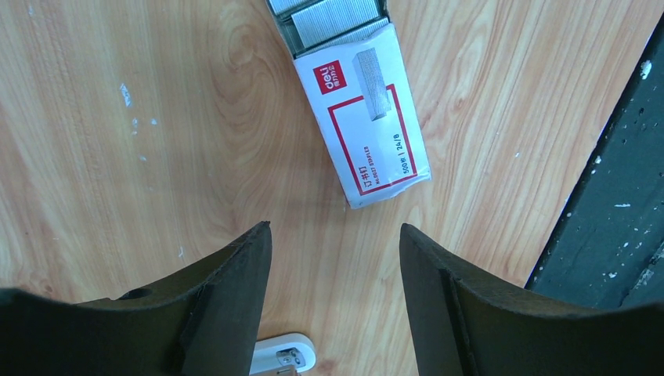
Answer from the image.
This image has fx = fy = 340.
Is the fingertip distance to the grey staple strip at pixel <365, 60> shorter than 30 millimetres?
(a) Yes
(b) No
b
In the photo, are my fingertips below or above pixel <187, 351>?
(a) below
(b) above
b
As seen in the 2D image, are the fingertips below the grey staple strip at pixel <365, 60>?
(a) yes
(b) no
a
